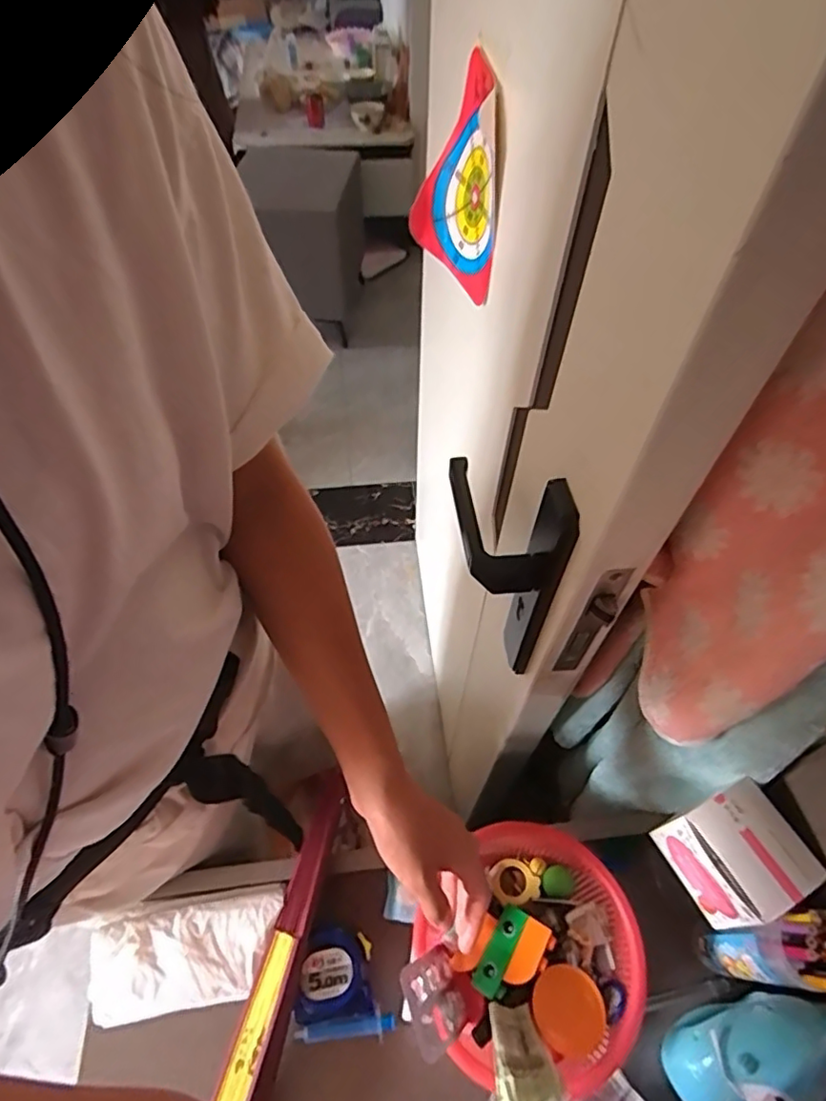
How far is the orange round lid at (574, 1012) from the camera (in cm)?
44.3
